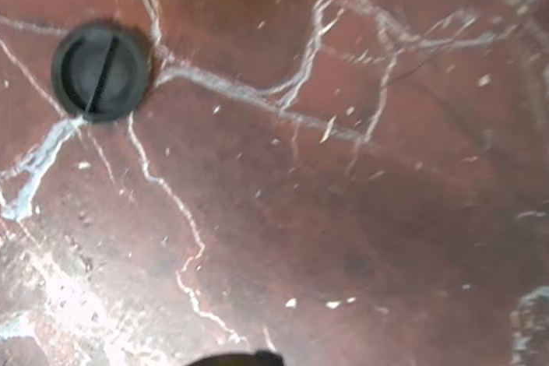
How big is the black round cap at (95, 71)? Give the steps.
True size ≈ 3.6 cm
Edge pixels: (52, 71), (149, 71)
Apparent size = 149 - 52 = 97 px
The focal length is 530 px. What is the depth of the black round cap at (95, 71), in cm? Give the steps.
Distance from the camera = focal length × true size / apparent size = 530 × 3.6 / 97 = 19.7 cm
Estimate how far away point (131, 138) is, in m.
0.198
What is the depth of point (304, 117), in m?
0.194
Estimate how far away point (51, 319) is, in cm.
19.7
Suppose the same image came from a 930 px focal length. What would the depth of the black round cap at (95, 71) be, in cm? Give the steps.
Distance from the camera = focal length × true size / apparent size = 930 × 3.6 / 97 = 34.5 cm
